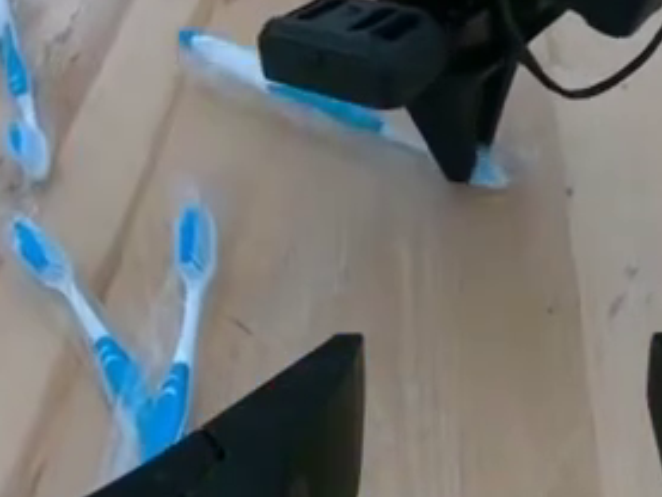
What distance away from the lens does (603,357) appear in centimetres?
27.9

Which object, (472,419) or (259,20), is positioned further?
(259,20)

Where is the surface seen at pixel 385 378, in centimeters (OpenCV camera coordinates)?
(2.1, 4.7, 28.2)

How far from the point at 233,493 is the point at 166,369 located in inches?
9.17

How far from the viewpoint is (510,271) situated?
1.011 feet

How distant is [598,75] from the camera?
0.384 metres

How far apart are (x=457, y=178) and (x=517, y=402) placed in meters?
0.105

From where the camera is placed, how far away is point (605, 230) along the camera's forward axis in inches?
12.52

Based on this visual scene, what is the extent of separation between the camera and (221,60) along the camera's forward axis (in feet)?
1.332

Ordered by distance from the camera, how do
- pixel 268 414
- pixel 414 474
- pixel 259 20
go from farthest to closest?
pixel 259 20 → pixel 414 474 → pixel 268 414

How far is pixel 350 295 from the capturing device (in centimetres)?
30.6

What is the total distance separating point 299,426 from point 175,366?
217 millimetres

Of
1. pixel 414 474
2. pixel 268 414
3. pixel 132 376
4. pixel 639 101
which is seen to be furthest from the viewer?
pixel 639 101

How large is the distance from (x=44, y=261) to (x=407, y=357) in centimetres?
14.4

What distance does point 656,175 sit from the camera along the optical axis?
1.103ft

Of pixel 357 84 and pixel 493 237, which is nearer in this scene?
pixel 357 84

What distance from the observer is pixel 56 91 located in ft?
1.314

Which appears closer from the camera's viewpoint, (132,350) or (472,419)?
(472,419)

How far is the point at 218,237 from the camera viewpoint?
12.99 inches

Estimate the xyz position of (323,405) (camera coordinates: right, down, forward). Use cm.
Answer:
(0.0, 1.6, 8.1)

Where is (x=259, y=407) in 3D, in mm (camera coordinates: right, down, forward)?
(-7, 16, 81)

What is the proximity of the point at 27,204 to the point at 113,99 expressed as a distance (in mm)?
74

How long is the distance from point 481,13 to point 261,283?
0.134m
